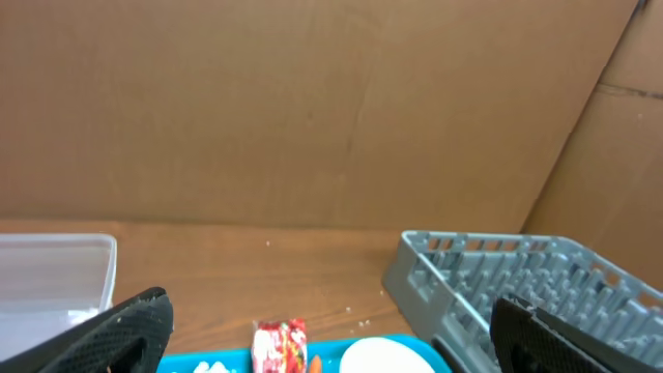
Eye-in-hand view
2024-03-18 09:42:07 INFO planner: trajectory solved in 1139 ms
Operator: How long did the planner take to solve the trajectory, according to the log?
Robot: 1139 ms
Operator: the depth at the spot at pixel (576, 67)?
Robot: The camera is separated from the spot at pixel (576, 67) by 0.836 m.
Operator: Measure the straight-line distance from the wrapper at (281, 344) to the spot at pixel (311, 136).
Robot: The vector from the wrapper at (281, 344) to the spot at pixel (311, 136) has a length of 0.395 m.
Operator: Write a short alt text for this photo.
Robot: Gripper facing containers on a brown tabletop
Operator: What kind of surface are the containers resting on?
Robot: They are on a brown surface that looks like wood.
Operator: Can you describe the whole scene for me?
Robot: Dark gripper fingers reach in from the bottom corners toward a brown tabletop with plain brown panels behind it. A white container is on the left, a grey slotted basket is on the right, and a blue-rimmed tray sits between them. In or around the tray are a round white item, a red and white packet and some small white and orange things.
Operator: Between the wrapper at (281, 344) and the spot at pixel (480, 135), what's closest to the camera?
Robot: Between the wrapper at (281, 344) and the spot at pixel (480, 135), the one that comes first in depth is the wrapper at (281, 344).
